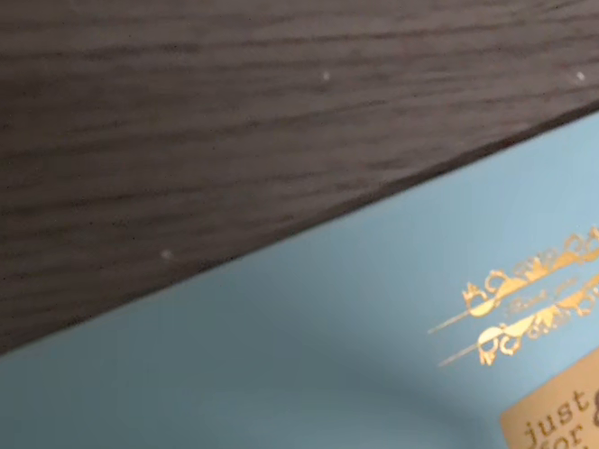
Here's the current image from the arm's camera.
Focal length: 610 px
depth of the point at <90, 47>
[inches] Its depth is about 3.3 in.
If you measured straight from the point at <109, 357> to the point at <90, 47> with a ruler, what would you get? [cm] Somewhere around 3.7 cm.
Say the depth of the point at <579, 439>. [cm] Its depth is about 10.6 cm.
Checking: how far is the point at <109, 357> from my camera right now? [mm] The depth is 86 mm.
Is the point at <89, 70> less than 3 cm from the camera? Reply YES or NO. NO
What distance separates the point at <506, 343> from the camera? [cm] About 10.0 cm from the camera.
